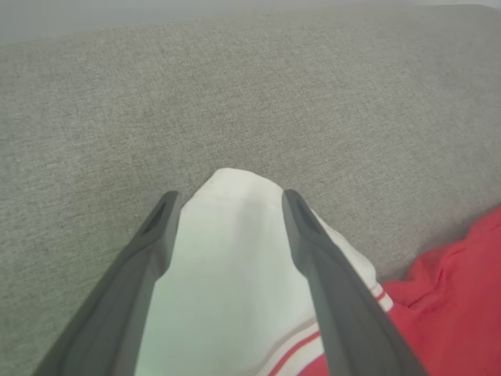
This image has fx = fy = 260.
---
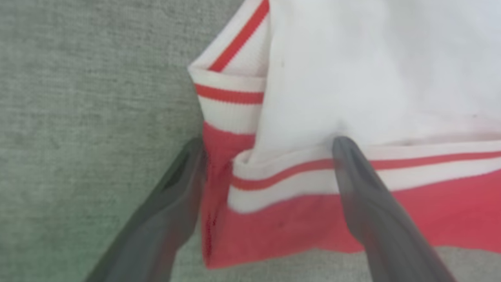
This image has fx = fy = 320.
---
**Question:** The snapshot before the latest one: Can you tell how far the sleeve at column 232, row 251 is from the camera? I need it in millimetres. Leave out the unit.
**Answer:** 147

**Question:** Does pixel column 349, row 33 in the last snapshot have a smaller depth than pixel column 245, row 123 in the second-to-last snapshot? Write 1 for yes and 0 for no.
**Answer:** 1

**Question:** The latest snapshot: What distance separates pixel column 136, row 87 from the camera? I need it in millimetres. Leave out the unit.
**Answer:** 95

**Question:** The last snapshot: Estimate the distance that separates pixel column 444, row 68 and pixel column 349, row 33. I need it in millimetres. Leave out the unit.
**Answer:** 42

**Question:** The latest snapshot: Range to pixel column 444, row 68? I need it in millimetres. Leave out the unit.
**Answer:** 113

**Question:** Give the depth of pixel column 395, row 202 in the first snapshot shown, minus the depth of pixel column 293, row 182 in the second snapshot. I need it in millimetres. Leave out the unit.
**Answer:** 83

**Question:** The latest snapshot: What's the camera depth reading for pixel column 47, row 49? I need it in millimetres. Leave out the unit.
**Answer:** 88

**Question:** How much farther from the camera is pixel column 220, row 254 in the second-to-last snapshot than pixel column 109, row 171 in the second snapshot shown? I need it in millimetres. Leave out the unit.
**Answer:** 48

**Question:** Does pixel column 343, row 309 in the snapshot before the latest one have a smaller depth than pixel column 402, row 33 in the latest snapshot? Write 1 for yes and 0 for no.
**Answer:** 1

